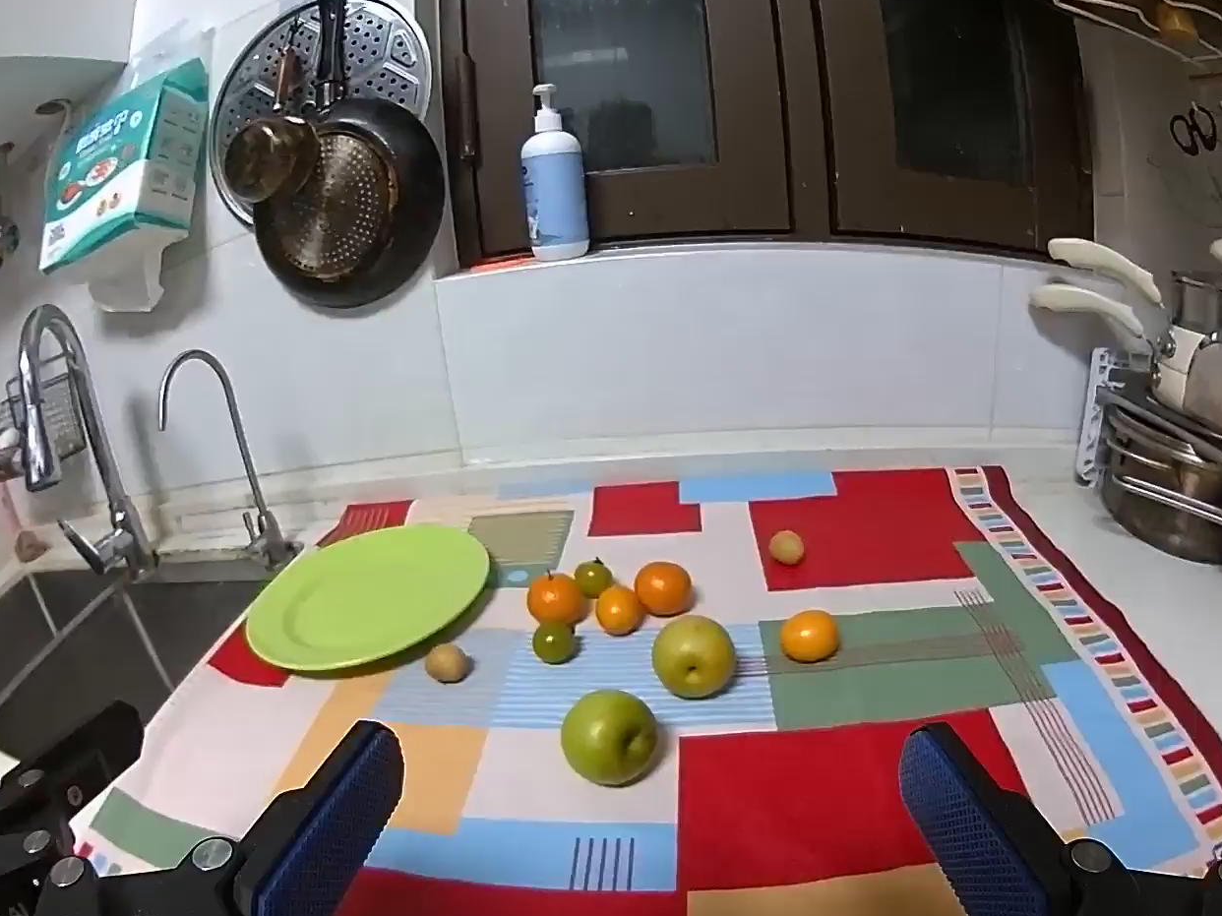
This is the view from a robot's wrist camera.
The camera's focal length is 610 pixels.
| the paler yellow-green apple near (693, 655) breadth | 5.0 centimeters |
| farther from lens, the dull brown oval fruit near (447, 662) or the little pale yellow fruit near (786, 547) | The little pale yellow fruit |
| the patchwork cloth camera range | 26.2 centimeters |
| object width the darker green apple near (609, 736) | 5.1 centimeters |
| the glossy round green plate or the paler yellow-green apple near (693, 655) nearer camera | The paler yellow-green apple |
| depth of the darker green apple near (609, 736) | 28.9 centimeters |
